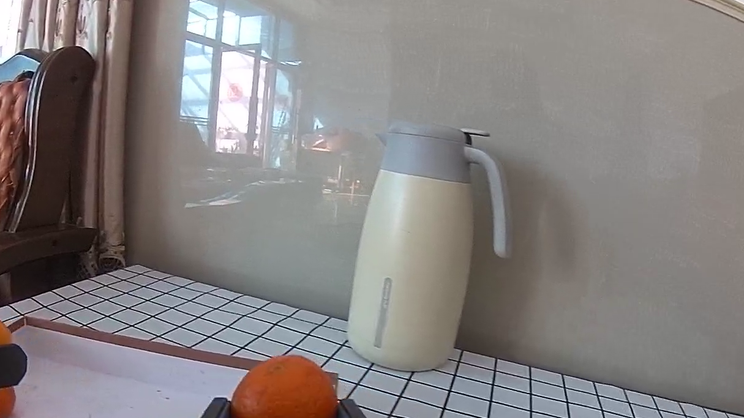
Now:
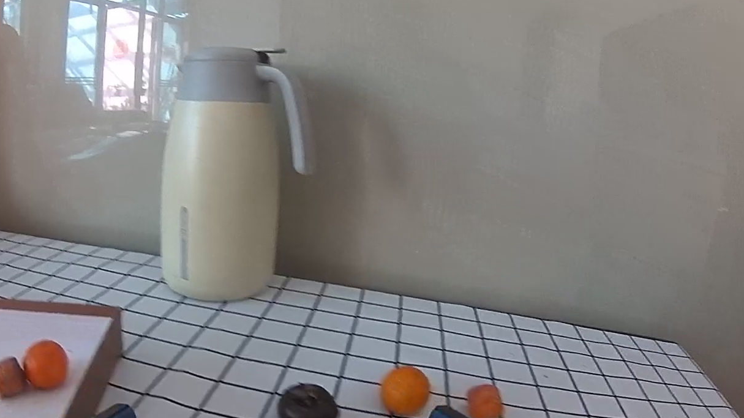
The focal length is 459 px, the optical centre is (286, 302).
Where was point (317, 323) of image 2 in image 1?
[499, 398]
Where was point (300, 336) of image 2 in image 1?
[489, 411]
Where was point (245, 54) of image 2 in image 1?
[454, 133]
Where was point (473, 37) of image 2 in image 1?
[640, 129]
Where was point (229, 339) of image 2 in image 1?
[426, 411]
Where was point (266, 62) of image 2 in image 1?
[471, 143]
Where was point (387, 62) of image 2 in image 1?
[565, 149]
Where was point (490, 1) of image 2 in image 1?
[653, 95]
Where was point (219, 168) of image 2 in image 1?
[425, 243]
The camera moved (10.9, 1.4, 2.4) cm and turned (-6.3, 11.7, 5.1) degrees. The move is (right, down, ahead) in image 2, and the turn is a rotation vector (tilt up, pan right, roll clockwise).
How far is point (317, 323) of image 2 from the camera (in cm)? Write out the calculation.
Same point in image 1: (499, 398)
Lens distortion: too large to triangulate
Depth ≈ 47.8 cm
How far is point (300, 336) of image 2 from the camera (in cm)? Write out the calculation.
Same point in image 1: (489, 411)
Lens distortion: too large to triangulate
Depth ≈ 45.0 cm
